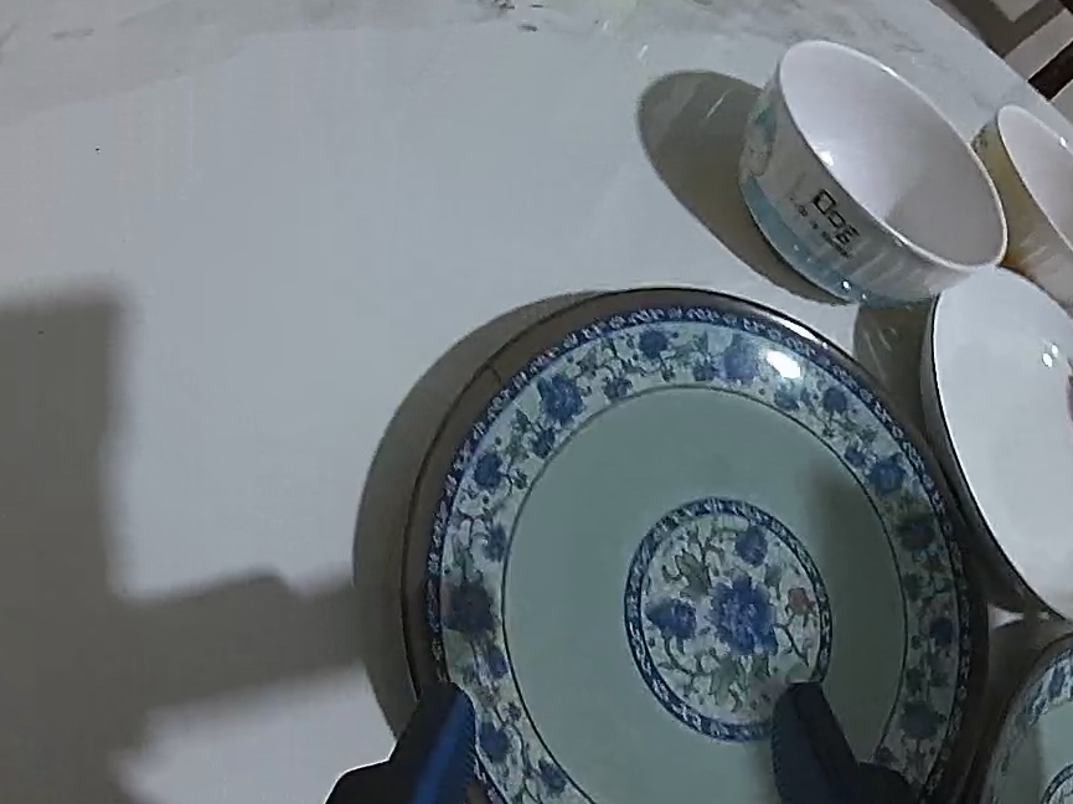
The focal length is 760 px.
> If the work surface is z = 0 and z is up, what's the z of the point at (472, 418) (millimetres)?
It's 21mm up.
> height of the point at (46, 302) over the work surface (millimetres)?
It's 0mm up.
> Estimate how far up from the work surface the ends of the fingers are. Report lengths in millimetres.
The drop is 74mm.
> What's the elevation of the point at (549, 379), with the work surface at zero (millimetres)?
It's 17mm up.
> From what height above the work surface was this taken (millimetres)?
It's 196mm up.
